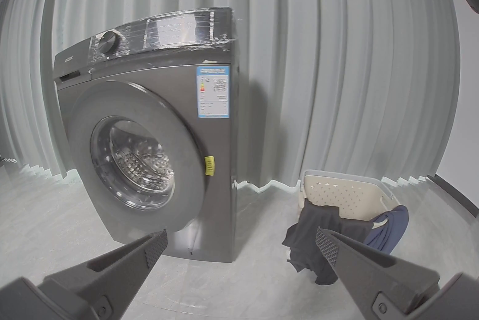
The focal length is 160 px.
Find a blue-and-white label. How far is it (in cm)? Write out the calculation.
Location: (212, 79)
Edges: (213, 65), (213, 117)
Apparent span = 117 − 65 = 52 px
Physical span ≈ 11.1 cm
Depth = focal length × physical span / apparent span = 160 × 11.1 / 52 = 34.2 cm
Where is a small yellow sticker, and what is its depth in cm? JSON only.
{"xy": [208, 158], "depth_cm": 39.0}
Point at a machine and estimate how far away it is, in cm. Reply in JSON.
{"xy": [147, 91], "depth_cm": 29.3}
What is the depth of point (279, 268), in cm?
57.7
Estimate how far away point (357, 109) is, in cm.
86.3
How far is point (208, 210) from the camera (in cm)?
46.1
